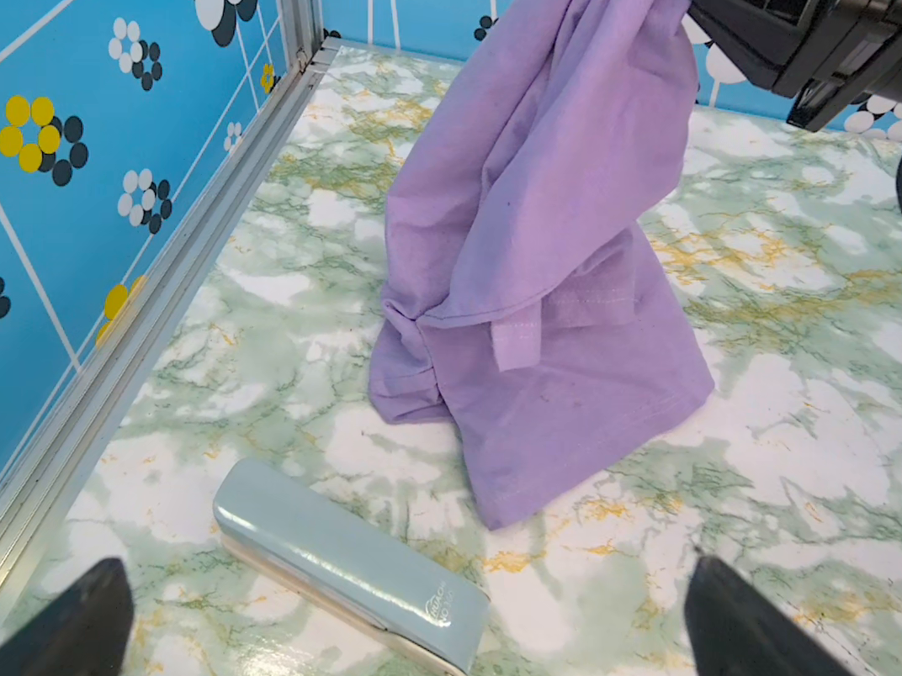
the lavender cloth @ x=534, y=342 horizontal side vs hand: Right.
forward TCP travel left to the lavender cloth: 19.5 cm.
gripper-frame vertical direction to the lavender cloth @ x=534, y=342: Down.
